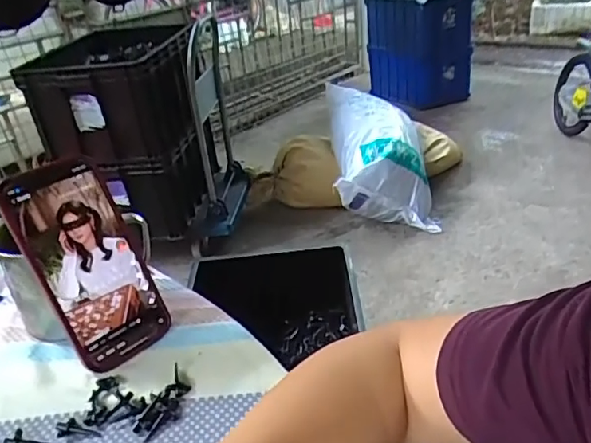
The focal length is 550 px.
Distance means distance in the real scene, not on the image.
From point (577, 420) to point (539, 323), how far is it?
0.051m

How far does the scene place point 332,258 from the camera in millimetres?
1482

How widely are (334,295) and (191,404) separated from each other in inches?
45.56

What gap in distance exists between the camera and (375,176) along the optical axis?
2076 mm

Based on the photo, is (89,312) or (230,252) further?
(230,252)

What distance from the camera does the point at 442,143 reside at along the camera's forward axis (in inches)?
100.48

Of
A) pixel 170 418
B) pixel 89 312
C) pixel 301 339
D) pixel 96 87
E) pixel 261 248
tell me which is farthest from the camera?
pixel 261 248

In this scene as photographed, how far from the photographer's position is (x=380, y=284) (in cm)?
186.1

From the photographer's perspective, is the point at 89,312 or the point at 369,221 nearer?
the point at 89,312

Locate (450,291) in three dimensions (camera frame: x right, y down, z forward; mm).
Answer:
(518, 234, 1809)

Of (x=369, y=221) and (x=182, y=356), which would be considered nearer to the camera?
(x=182, y=356)

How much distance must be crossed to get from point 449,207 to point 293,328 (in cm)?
106.5

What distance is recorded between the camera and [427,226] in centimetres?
216.2

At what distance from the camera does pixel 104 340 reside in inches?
17.08

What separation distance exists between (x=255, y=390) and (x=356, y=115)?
77.55 inches

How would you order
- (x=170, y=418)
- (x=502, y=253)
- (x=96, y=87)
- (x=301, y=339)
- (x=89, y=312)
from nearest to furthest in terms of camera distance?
(x=170, y=418) → (x=89, y=312) → (x=301, y=339) → (x=96, y=87) → (x=502, y=253)

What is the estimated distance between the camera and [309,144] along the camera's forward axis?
7.870ft

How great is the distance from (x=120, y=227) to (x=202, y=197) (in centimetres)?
169.1

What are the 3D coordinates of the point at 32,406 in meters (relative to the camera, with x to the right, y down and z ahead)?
(-0.191, 0.135, 0.407)

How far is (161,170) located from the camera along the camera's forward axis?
6.259 feet

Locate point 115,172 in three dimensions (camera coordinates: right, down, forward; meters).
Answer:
(-0.604, -0.165, 1.870)

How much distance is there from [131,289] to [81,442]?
121 mm

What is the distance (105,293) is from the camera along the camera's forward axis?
440mm
